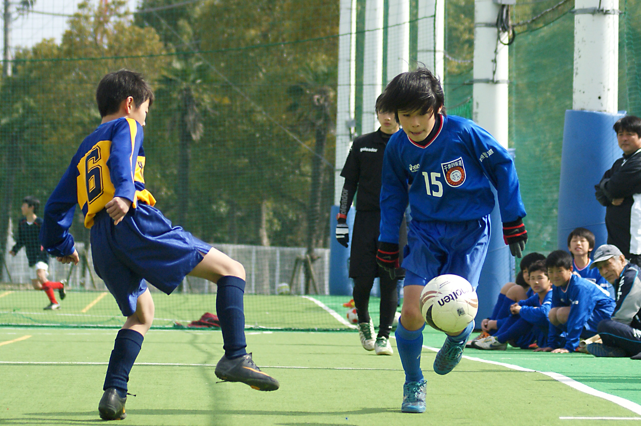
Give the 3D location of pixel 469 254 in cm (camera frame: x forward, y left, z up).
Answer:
(845, -76, -21)

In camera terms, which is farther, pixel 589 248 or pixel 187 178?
pixel 187 178

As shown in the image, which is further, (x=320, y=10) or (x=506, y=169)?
(x=320, y=10)

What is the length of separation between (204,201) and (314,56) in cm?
835

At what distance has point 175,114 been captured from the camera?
205 ft

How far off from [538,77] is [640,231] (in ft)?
45.4

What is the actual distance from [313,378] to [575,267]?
6.48 m

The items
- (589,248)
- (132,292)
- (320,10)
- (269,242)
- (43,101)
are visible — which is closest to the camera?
(132,292)

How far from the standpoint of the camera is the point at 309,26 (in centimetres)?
6249

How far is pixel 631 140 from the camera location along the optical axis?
50.0 ft

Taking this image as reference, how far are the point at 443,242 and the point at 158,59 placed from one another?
56.8m

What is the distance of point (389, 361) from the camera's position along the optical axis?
12.7m

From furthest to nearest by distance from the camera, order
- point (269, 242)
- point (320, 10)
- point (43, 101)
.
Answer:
1. point (269, 242)
2. point (320, 10)
3. point (43, 101)

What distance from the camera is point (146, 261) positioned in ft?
24.4

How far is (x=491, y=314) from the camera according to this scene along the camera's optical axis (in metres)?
19.9

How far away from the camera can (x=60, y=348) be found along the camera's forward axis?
14663mm

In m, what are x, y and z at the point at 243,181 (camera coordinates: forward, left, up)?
(59.37, 2.75, 1.13)

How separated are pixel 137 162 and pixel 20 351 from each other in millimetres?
6589

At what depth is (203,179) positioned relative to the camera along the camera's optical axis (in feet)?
185

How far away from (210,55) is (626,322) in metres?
54.4

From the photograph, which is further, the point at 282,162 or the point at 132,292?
the point at 282,162

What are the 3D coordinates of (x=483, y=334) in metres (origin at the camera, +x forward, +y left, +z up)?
(16.95, -1.66, -1.24)

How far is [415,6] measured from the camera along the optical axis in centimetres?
4231
